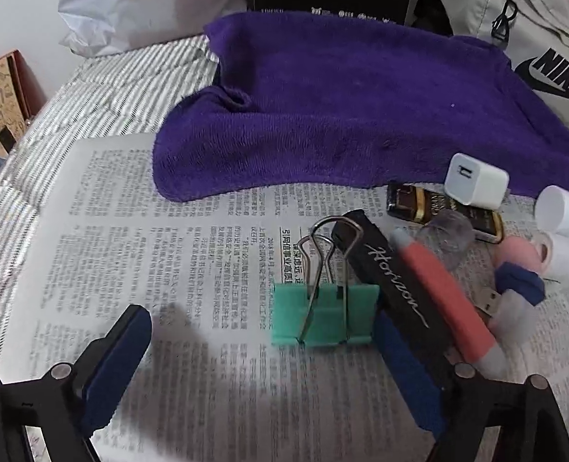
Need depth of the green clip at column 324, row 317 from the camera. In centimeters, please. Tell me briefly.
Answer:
The green clip at column 324, row 317 sits 11 cm from the camera.
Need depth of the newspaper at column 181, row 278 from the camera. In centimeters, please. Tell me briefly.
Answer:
The newspaper at column 181, row 278 sits 13 cm from the camera.
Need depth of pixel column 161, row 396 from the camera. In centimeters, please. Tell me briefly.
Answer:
Pixel column 161, row 396 sits 10 cm from the camera.
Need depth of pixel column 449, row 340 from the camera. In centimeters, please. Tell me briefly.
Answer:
Pixel column 449, row 340 sits 11 cm from the camera.
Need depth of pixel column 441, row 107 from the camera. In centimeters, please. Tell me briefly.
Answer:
Pixel column 441, row 107 sits 22 cm from the camera.
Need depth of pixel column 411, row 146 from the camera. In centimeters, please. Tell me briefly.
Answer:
Pixel column 411, row 146 sits 15 cm from the camera.
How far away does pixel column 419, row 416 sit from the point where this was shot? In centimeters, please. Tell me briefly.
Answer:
From the viewpoint of this photo, pixel column 419, row 416 is 7 cm away.
